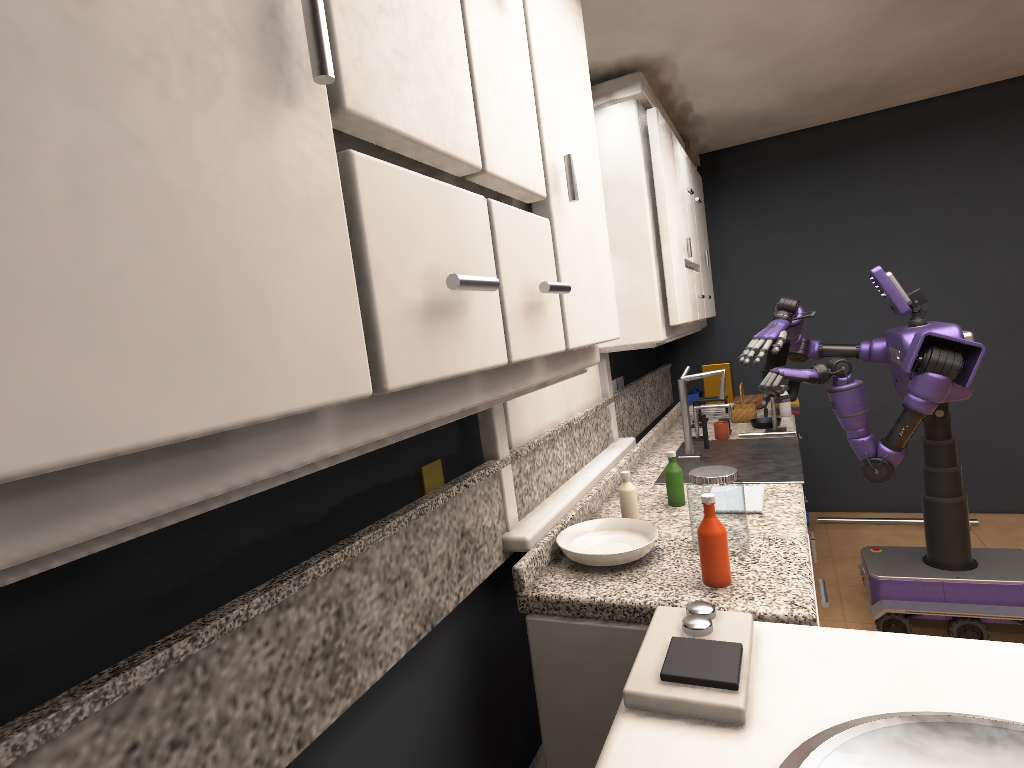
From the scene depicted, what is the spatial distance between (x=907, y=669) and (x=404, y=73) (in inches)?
49.94

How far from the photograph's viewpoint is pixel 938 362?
2.25 metres

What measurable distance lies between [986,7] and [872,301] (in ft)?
5.99

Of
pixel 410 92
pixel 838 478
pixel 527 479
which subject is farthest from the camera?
pixel 838 478

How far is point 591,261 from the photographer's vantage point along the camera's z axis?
150.6 cm

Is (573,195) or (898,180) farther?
(898,180)

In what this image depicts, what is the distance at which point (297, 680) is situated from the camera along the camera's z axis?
102.9 centimetres

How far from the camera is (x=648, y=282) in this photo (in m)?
2.71

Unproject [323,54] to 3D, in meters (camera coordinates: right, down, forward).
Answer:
(-0.188, -0.328, 0.578)

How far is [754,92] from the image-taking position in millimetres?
3191

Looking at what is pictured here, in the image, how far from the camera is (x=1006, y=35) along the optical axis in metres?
2.87

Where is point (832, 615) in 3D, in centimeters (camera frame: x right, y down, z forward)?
(158.4, 114.4, 287.1)

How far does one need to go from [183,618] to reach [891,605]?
2.82m

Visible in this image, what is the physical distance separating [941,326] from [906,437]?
0.48 m

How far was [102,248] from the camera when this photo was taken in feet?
1.36

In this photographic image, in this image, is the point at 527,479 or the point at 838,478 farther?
the point at 838,478

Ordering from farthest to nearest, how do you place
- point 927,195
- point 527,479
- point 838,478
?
point 838,478, point 927,195, point 527,479

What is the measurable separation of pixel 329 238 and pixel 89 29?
0.833 ft

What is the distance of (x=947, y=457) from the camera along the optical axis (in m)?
2.58

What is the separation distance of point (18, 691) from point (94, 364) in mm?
639

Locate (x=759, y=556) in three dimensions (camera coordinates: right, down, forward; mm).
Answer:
(653, 455, 1532)

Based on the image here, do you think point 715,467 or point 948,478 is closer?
point 715,467

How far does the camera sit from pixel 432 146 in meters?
0.84
